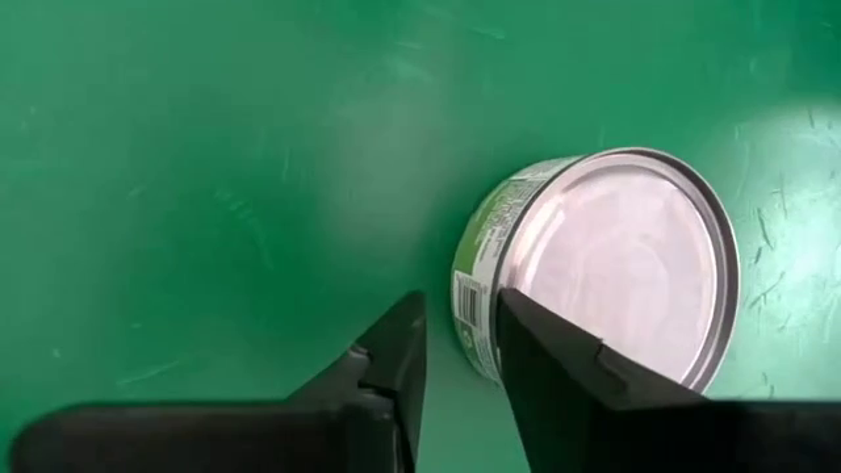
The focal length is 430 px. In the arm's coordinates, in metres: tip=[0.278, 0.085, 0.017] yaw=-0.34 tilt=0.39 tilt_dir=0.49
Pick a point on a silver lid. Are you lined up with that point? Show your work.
Silver lid: at (623, 258)
Spot straight below the gripper: (446, 299)
Gap right in the image ≈ 0.049 m
Gap up in the image ≈ 0.012 m
Image right, in the arm's axes = (cos(yaw), sin(yaw)) = (cos(-0.34), sin(-0.34)) = (0.943, -0.333)
Image up, in the arm's axes = (-sin(yaw), cos(yaw)) = (0.333, 0.943)
Move = gap right × image right + gap up × image up = 0.049 × (0.943, -0.333) + 0.012 × (0.333, 0.943) = (0.050, -0.005) m
Target = tip + move = (0.278, 0.085) + (0.050, -0.005) = (0.328, 0.080) m
Distance to move = √(0.050² + (-0.005)²) = 0.050 m
Lined up (within 0.02 m)? 0.050 ≥ 0.02, so no
